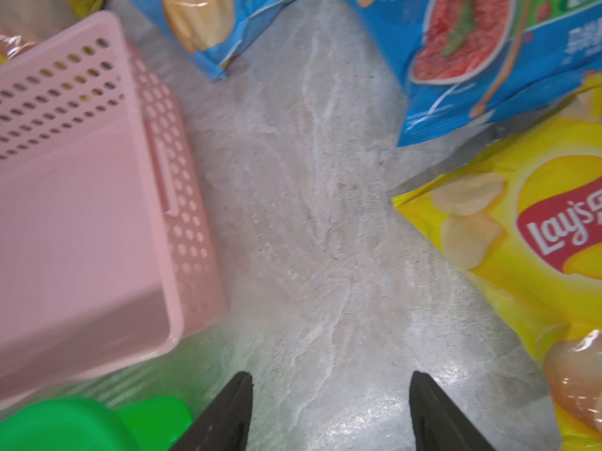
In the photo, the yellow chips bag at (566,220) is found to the right of the gripper.
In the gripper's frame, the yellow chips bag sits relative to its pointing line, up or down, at 0.029 meters up.
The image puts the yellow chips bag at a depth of 0.151 meters.
